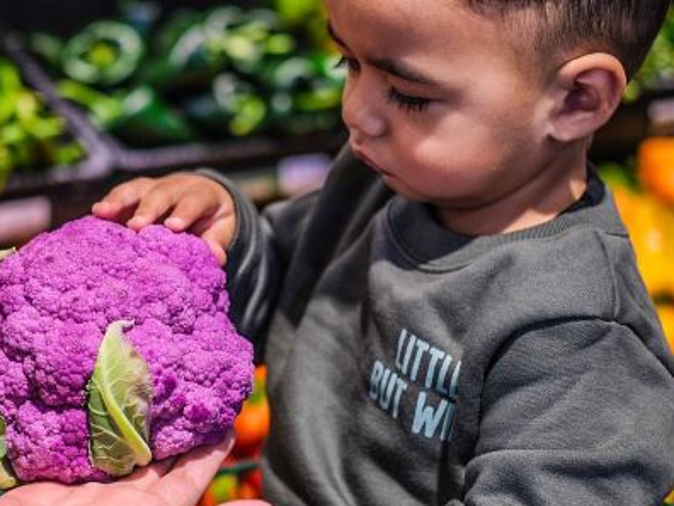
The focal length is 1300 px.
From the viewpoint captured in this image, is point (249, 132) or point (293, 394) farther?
point (249, 132)

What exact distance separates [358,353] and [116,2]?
2.05m

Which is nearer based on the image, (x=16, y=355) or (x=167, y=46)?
(x=16, y=355)

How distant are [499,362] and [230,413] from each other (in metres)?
0.27

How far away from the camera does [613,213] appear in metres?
1.37

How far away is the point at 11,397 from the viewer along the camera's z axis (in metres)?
1.23

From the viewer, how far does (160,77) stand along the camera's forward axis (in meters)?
2.91

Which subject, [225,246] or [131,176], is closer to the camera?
[225,246]

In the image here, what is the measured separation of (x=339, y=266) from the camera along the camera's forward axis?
151 cm

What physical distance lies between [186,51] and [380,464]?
1.73 m

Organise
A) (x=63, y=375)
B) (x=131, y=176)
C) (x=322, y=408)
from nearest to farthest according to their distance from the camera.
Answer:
(x=63, y=375)
(x=322, y=408)
(x=131, y=176)

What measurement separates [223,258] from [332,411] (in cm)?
21

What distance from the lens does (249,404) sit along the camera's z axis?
86.1 inches

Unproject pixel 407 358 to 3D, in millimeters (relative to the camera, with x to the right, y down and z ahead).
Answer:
(72, 108, 1336)

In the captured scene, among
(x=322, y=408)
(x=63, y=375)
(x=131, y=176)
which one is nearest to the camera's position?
(x=63, y=375)

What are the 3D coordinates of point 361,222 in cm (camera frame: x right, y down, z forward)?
(3, -4, 155)

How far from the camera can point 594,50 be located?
127cm

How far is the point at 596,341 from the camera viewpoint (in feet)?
4.05

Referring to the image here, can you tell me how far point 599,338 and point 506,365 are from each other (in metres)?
0.09

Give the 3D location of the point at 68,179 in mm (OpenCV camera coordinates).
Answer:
(-540, -148, 2583)

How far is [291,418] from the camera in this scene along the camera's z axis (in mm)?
1456

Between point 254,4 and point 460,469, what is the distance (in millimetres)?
2102

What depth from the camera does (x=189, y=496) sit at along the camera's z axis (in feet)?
4.05
